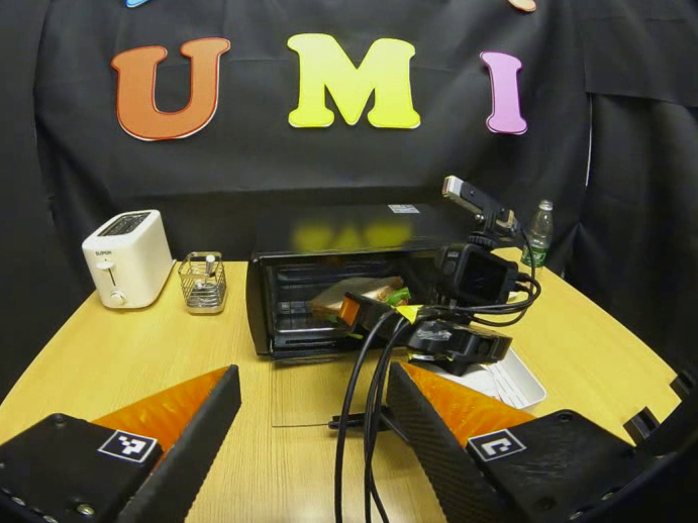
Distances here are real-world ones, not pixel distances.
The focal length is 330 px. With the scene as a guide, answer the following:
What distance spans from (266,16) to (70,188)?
719 mm

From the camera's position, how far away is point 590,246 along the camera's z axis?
90.3 centimetres

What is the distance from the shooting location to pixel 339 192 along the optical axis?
0.77 metres

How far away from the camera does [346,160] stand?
739mm

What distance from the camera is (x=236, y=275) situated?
671 millimetres

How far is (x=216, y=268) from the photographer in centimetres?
53.5

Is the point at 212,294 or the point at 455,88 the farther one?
the point at 455,88

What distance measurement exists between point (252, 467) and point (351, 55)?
90.9cm

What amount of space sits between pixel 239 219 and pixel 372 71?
533mm

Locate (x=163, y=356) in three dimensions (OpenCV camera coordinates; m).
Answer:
(-0.279, 0.174, 0.416)

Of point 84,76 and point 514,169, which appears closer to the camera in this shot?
point 84,76

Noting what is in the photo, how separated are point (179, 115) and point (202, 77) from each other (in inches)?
4.69

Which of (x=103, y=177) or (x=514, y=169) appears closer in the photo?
(x=103, y=177)

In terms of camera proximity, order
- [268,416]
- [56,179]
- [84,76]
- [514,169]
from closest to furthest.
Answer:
[268,416], [84,76], [56,179], [514,169]

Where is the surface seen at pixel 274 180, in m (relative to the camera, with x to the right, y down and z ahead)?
(-0.174, -0.216, 0.719)

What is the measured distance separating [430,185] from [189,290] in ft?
2.12

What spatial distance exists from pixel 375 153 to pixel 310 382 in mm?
602

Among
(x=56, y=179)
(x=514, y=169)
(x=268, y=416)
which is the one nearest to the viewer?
(x=268, y=416)

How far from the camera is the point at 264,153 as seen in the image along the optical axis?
689 millimetres

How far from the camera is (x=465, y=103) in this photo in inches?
28.98

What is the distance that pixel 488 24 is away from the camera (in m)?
0.62

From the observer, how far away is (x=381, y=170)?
767 mm

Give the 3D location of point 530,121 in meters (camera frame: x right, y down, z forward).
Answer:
(0.576, -0.466, 0.790)
